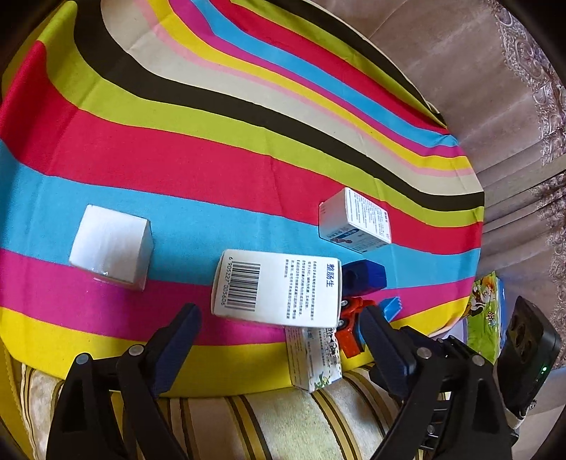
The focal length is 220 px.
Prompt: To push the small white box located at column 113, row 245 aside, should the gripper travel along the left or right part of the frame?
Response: left

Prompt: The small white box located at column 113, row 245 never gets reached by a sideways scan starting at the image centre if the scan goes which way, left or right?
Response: right

